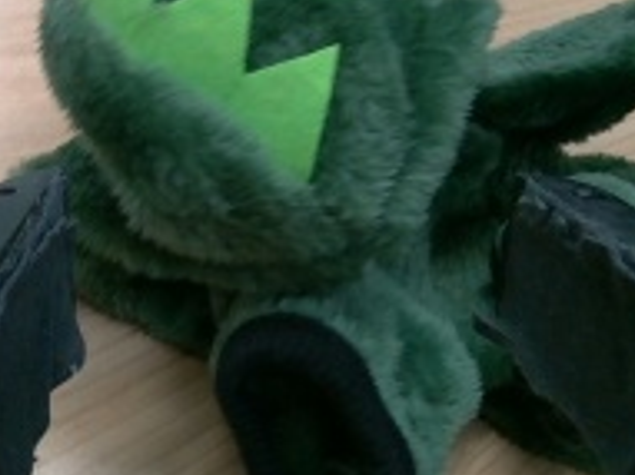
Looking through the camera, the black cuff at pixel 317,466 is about 134 mm away.
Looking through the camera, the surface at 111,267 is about 156 mm away.
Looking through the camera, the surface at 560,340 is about 94 mm away.
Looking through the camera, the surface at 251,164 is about 112 mm away.
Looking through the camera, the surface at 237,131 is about 113 mm away.
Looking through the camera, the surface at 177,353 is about 158 mm away.
